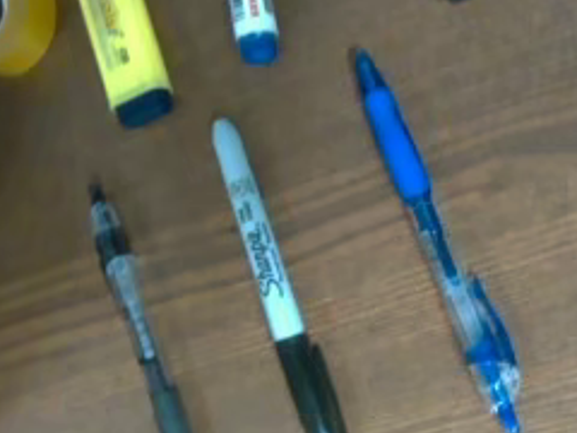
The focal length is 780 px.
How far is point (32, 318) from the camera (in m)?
0.335
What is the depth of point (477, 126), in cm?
27.6
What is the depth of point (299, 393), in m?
0.289
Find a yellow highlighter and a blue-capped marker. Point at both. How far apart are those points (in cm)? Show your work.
Yellow highlighter: pixel (138, 85), depth ≈ 30.2 cm
Blue-capped marker: pixel (484, 340), depth ≈ 26.8 cm
Gap in the image plane ≈ 15.9 cm
Depth gap = 30.2 - 26.8 = 3.4 cm
Total distance = sqrt(gap in the image plane^2 + depth gap^2) = sqrt(15.9^2 + 3.4^2) = 16.3 cm
